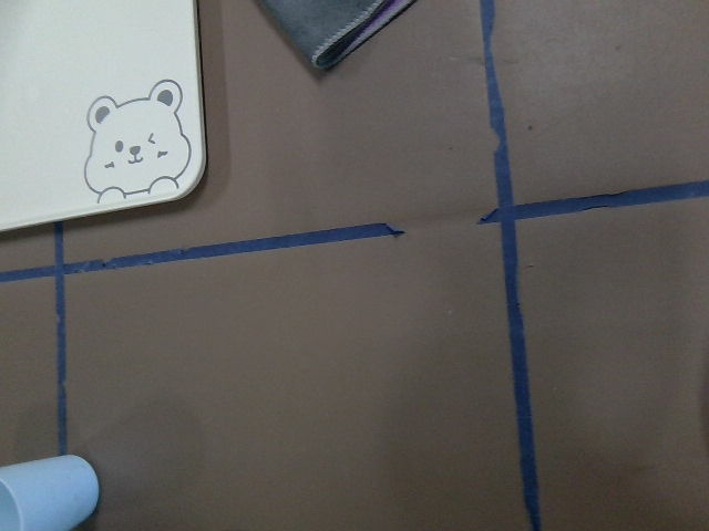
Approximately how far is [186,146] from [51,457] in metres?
0.304

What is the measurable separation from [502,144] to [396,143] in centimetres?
7.6

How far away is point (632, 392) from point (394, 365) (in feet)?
0.506

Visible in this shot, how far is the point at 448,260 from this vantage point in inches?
14.35

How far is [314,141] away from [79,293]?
25.6 centimetres

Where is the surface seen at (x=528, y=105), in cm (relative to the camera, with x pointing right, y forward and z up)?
(12.0, 35.5, 11.0)

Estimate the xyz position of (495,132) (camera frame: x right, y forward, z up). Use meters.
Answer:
(0.098, 0.360, 0.093)

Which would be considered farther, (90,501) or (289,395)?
(90,501)

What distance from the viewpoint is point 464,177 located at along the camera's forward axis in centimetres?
36.5

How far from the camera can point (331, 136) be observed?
397 millimetres

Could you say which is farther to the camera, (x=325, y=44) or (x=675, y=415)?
(x=325, y=44)

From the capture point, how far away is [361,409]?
14.83 inches

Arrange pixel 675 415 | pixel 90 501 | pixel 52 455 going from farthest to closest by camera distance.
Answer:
pixel 52 455
pixel 90 501
pixel 675 415

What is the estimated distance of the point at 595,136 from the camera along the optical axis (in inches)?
13.40

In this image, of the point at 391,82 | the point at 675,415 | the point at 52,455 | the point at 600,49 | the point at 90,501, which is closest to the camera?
the point at 675,415

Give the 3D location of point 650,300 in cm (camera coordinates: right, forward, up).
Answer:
(18.7, 32.5, -2.3)

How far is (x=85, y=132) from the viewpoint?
0.470 meters

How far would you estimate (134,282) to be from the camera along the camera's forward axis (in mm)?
444

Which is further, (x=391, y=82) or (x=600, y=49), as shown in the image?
(x=391, y=82)

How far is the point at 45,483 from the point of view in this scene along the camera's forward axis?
1.282ft

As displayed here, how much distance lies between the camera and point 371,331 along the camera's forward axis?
0.378 meters

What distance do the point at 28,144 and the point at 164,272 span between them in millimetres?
203

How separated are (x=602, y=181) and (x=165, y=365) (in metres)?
0.363
